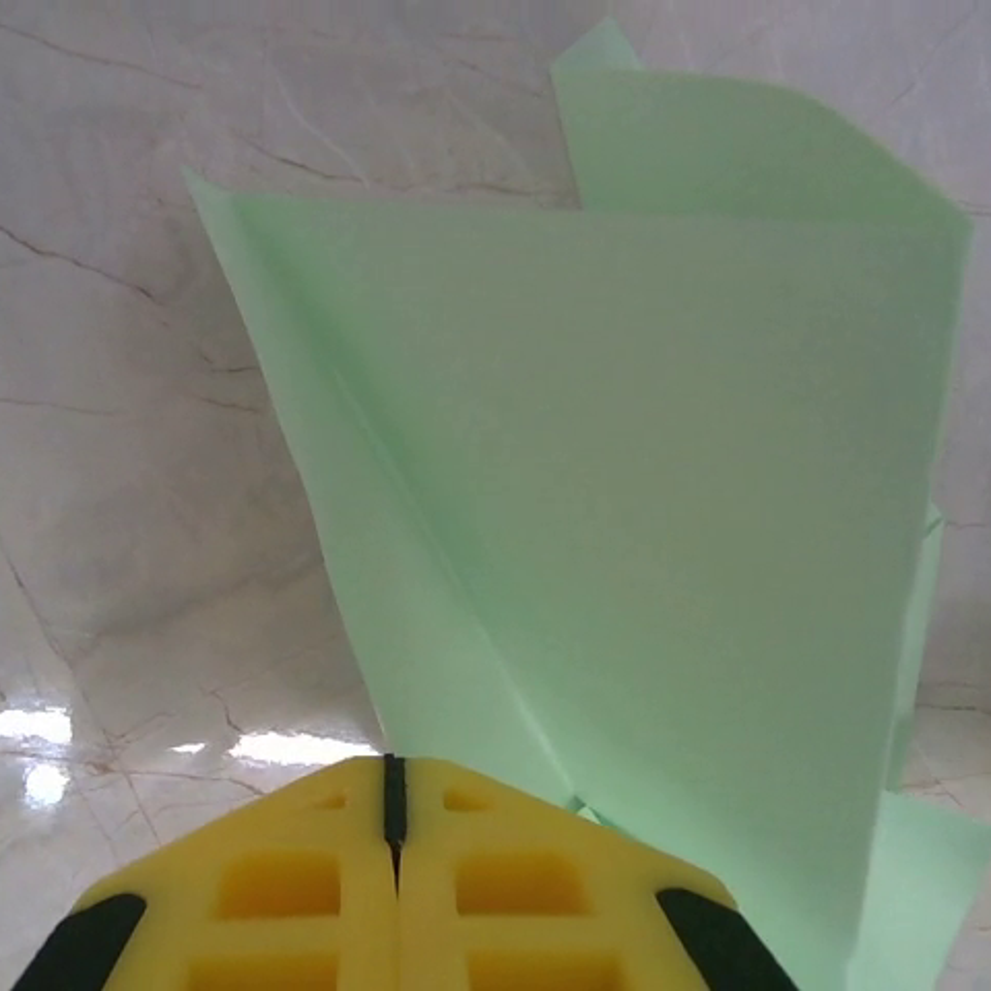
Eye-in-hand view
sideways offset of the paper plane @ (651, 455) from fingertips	Right 39 millimetres
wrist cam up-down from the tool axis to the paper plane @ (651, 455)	Up 24 millimetres
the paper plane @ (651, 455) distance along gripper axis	47 millimetres
